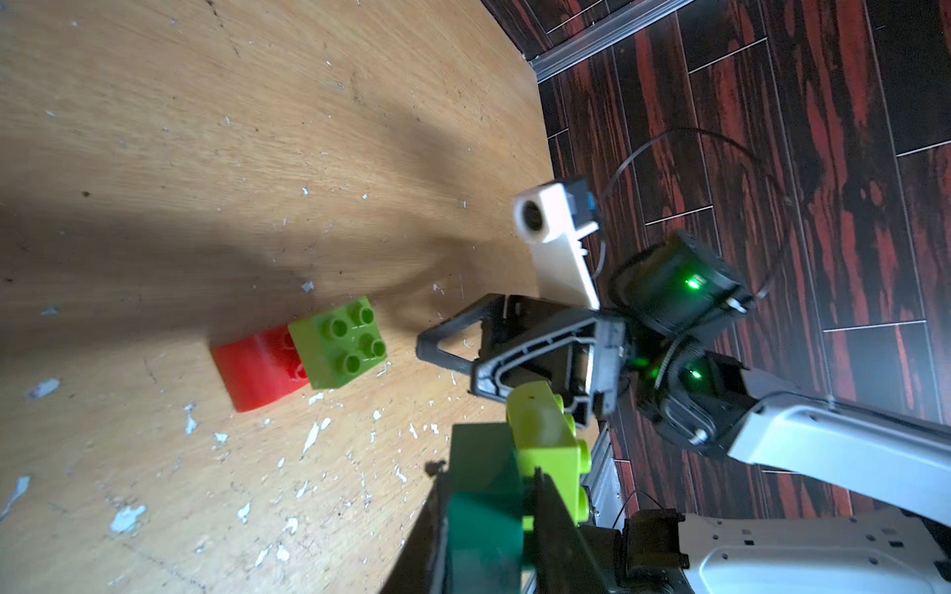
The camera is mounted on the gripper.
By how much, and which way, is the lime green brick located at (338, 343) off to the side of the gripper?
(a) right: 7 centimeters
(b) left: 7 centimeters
(b) left: 7 centimeters
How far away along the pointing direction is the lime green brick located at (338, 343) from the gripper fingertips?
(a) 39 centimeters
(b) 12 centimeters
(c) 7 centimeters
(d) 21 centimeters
(c) 7 centimeters
